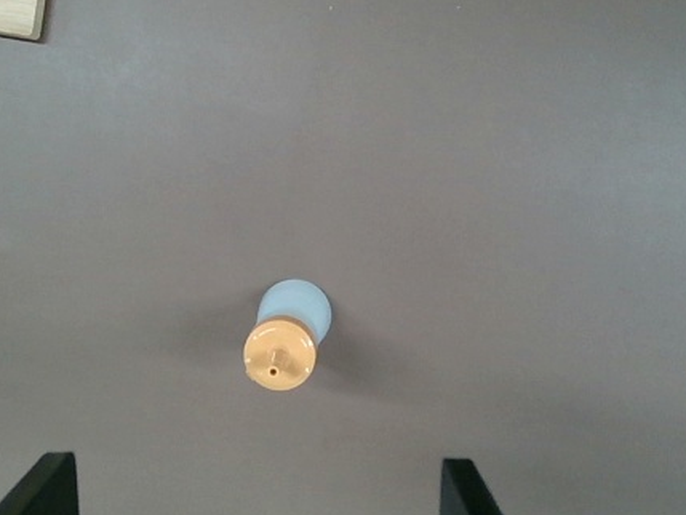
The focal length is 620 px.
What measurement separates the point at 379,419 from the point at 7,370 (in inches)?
15.31

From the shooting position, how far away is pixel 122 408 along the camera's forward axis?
626mm

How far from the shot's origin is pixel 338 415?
0.622 metres

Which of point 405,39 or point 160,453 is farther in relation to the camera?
point 160,453

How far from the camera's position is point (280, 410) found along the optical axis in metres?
0.622

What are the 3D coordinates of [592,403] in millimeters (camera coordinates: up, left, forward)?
(-142, -241, 616)

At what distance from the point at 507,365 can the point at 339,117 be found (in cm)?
29.0

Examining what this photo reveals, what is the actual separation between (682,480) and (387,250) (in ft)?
1.192

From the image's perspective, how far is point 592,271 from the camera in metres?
0.603

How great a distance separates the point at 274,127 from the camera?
1.950 feet

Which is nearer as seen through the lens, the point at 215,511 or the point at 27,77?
the point at 27,77

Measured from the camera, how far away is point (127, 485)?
0.634 m

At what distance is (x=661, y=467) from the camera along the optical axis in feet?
2.036

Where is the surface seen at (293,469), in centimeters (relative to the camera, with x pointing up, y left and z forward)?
(-21.5, 5.1, 62.8)

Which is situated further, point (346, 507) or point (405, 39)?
point (346, 507)

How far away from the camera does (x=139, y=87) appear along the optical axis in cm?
59.3

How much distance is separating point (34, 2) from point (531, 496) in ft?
2.261

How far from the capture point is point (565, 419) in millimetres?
618

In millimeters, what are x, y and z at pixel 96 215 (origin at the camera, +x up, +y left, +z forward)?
(43, 248, 607)

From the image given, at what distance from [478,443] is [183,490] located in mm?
305

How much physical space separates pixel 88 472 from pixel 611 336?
544 mm
